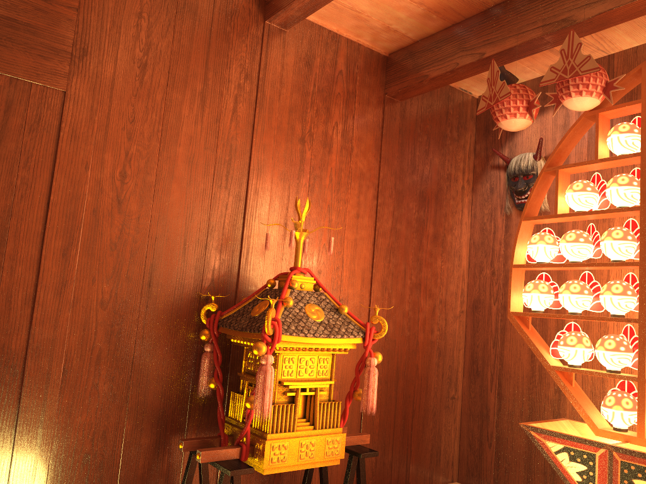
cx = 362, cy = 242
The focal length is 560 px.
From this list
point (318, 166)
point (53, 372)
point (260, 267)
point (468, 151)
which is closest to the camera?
point (53, 372)

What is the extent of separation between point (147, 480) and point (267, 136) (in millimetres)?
1605

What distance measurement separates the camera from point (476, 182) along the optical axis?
367 cm

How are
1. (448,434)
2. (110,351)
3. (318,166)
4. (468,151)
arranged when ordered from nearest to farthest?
1. (110,351)
2. (318,166)
3. (448,434)
4. (468,151)

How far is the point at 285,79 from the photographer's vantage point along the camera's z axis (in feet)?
9.20

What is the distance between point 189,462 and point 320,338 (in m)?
0.73

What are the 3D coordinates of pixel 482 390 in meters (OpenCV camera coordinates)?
(0.74, 0.91, 3.41)

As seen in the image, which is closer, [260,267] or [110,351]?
[110,351]

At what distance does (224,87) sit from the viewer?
259 centimetres

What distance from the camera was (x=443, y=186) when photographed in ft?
11.5

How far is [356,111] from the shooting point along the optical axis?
10.1ft

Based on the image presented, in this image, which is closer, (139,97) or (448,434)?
(139,97)

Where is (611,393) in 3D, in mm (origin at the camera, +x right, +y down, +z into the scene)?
(985, 599, 2200)

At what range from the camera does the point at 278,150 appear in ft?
9.04

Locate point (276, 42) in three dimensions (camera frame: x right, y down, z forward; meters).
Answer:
(-0.43, -0.99, 2.77)

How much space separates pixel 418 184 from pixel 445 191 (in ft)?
0.80

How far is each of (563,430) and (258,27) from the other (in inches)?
92.2

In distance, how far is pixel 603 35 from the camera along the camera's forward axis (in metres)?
2.87

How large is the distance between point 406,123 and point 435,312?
1.16 meters

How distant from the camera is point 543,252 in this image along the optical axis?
250 centimetres

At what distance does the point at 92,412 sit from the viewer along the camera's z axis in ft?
7.10

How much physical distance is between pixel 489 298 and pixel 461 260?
1.00ft

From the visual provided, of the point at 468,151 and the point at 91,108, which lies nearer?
the point at 91,108
